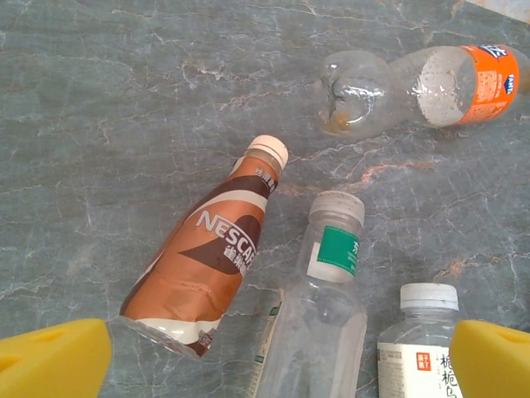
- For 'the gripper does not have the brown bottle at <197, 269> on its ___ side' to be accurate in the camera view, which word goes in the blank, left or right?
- right
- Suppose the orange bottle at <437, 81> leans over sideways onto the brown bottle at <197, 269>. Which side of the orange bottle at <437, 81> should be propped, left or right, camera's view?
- left
